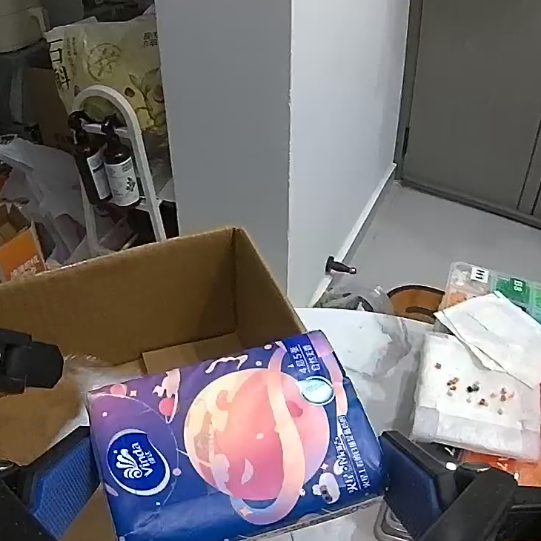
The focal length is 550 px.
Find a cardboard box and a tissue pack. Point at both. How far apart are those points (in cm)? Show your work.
Cardboard box: pixel (118, 307), depth ≈ 35.3 cm
Tissue pack: pixel (221, 451), depth ≈ 12.3 cm
Difference across the image ≈ 8.1 cm
Depth difference = 35.3 - 12.3 = 23.0 cm
Straight-line distance = sqrt(difference across the image^2 + depth difference^2) = sqrt(8.1^2 + 23.0^2) = 24.4 cm
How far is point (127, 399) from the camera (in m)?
0.132
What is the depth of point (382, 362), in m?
0.395
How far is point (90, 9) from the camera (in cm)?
182.1
